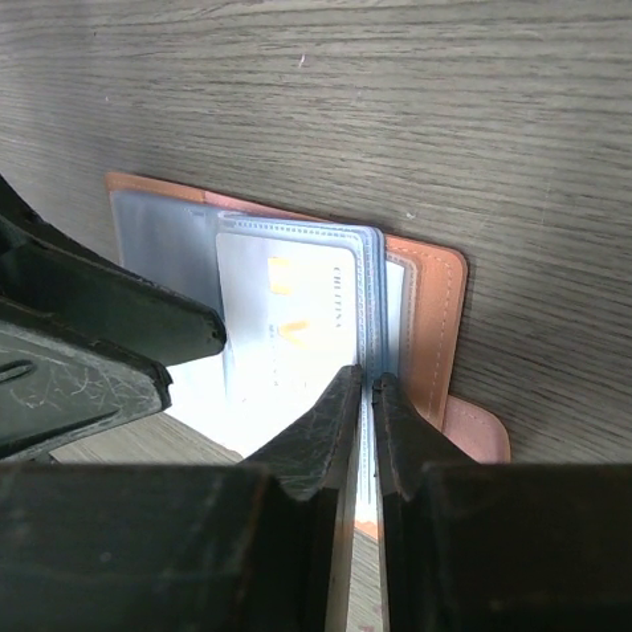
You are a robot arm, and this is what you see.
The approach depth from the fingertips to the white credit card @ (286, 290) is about 2.7 centimetres.
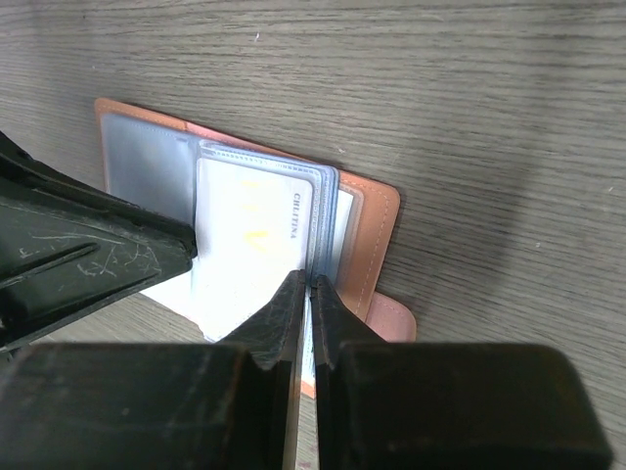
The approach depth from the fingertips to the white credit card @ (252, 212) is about 2.3 centimetres.
